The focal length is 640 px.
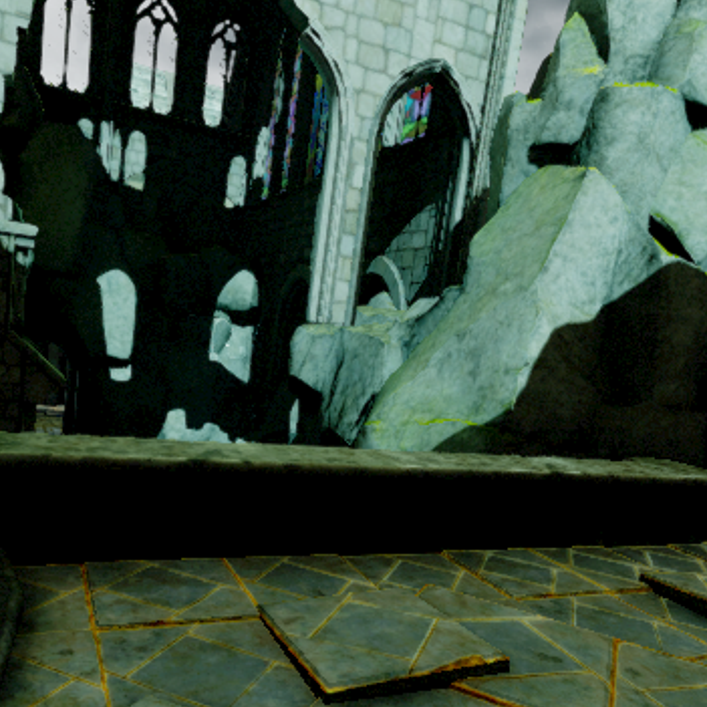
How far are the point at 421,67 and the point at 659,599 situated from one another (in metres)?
10.7

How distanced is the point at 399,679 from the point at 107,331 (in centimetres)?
2181

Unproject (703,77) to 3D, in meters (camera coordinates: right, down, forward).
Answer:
(4.06, -3.14, 8.21)

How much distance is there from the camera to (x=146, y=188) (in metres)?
26.2

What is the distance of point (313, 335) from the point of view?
38.3ft

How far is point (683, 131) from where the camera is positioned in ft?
27.6

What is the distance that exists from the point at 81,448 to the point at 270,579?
1.52 metres

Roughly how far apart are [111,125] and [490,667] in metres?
26.4

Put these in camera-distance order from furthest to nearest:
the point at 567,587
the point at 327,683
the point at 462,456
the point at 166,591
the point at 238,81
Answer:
the point at 238,81
the point at 462,456
the point at 567,587
the point at 166,591
the point at 327,683

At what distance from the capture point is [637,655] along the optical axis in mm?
3695

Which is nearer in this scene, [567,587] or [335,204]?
[567,587]

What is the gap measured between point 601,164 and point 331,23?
6060 millimetres

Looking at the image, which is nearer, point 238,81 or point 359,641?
point 359,641

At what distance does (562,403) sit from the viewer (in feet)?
24.7

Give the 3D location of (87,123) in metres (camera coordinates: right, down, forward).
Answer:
(-10.09, -8.44, 25.09)

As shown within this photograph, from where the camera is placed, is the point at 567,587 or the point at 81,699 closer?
the point at 81,699

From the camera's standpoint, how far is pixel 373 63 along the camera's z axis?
487 inches

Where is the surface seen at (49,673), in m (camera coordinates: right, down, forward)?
(-1.37, 1.44, 2.67)

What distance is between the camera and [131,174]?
25892mm

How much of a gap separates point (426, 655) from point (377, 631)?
348mm

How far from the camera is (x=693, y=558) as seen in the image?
6.15 metres

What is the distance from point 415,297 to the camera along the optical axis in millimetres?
14999

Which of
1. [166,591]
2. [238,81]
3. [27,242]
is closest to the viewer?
[166,591]
